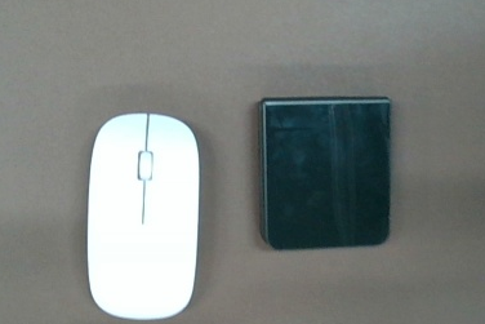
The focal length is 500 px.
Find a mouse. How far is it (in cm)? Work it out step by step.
Location: (142, 194)
Opposite edges: (139, 319), (146, 113)
Size in the image = √((146 - 139)² + (319 - 113)²) = 206 px
True size ≈ 11.0 cm
Distance from the camera = focal length × true size / size in the image = 500 × 11.0 / 206 = 26.7 cm
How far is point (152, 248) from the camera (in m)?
0.260
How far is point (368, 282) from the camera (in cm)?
29.7
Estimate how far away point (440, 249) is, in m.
0.299
